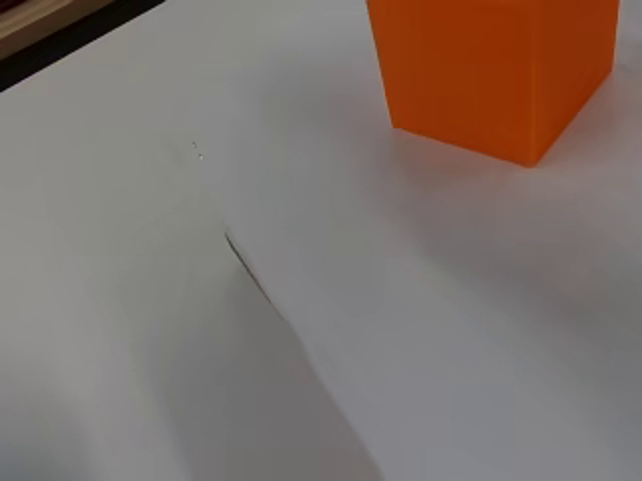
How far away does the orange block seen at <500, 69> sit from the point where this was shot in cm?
I'd estimate 29.2 cm.
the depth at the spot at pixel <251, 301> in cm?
It's roughly 31.0 cm from the lens.
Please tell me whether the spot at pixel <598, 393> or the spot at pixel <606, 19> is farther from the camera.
The spot at pixel <606, 19>, I'd say.
